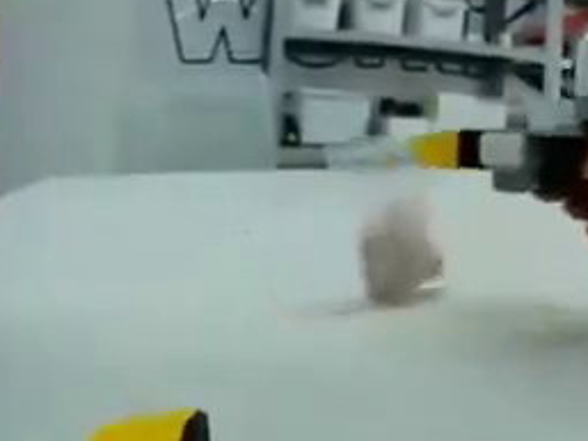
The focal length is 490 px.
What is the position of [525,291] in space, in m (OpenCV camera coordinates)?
(0.188, 0.060, 0.367)

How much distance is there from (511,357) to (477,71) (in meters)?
3.14

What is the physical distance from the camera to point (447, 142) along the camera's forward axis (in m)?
0.32

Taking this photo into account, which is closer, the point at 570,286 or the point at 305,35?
the point at 570,286

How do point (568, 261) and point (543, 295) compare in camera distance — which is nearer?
point (543, 295)

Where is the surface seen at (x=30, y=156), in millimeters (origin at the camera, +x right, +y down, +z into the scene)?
(-1515, -330, 2451)

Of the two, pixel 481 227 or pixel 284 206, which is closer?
pixel 481 227

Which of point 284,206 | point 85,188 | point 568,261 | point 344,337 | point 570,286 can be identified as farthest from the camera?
point 85,188

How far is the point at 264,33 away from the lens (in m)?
2.72

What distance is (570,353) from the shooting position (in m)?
0.26

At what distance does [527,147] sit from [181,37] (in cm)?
269.8

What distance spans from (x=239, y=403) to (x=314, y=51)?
2.77 meters

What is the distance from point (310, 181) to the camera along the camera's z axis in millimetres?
965

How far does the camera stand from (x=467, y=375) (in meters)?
0.25

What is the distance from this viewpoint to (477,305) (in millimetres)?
350

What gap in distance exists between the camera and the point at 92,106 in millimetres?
2555

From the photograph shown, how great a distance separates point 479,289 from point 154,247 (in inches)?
13.47

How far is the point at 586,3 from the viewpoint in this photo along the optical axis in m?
2.75

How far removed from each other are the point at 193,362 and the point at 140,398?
0.05m

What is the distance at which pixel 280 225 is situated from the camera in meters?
0.62

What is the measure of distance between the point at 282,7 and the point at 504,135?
6.669 ft

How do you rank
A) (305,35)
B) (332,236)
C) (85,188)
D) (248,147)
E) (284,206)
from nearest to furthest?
1. (332,236)
2. (284,206)
3. (85,188)
4. (248,147)
5. (305,35)

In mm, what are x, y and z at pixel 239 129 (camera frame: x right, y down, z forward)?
(-178, -279, 1504)
